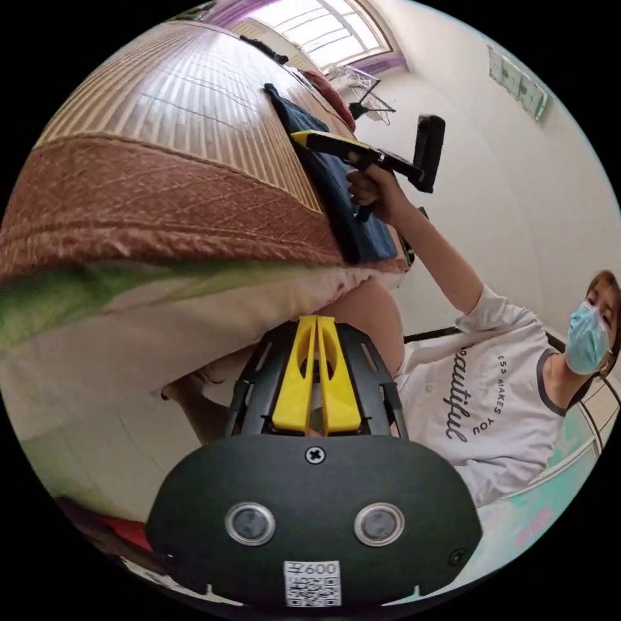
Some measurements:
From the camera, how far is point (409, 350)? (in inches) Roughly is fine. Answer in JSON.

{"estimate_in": 29}

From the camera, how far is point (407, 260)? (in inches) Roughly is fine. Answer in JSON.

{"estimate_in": 51}

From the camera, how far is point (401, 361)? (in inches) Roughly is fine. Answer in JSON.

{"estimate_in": 28}

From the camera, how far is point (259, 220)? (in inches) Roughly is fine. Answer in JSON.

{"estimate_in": 6}

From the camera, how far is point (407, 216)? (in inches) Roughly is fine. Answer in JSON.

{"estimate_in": 15}

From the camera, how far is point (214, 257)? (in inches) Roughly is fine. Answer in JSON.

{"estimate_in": 4}

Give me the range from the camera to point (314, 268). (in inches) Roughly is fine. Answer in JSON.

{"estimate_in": 9}

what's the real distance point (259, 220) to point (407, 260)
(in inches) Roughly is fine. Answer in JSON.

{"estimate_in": 56}

